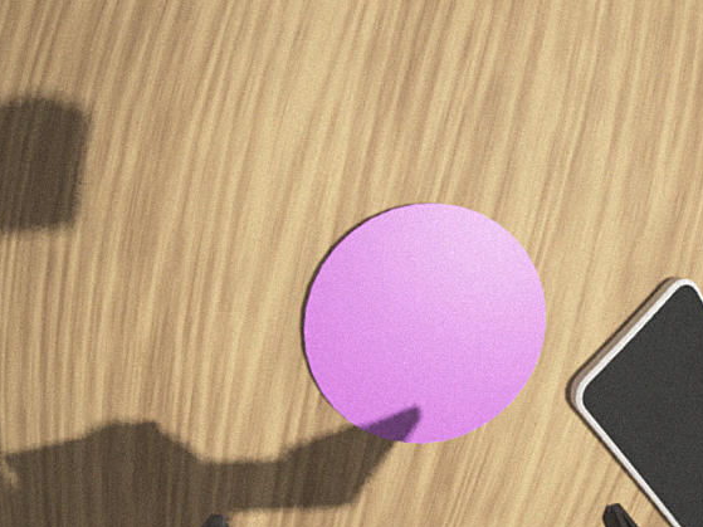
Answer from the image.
hmm, the phone... left of my hand or right?
[1] right [2] left
[1] right
How would the gripper need to translate, in its own coordinates, for its tips to touch the coaster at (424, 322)?
Right: 0.5 cm, up: 0.9 cm, forward: 8.4 cm
Up or down, and how much, to bring the fingers in line with the surface at (357, 122) in the wrist camera picture?
[1] up: 7.8 cm [2] down: 7.8 cm
[1] up: 7.8 cm
I'm aiming for the surface at (357, 122): left or right from here?
[1] right [2] left
[2] left
Forward distance along the gripper's pointing direction, fingertips to the phone?
[1] 8.6 cm [2] 15.4 cm
[1] 8.6 cm
Along the direction of approach, how far does the surface at (357, 122) lie ahead of the tips?
[1] 38.9 cm [2] 20.3 cm [3] 10.6 cm
[3] 10.6 cm
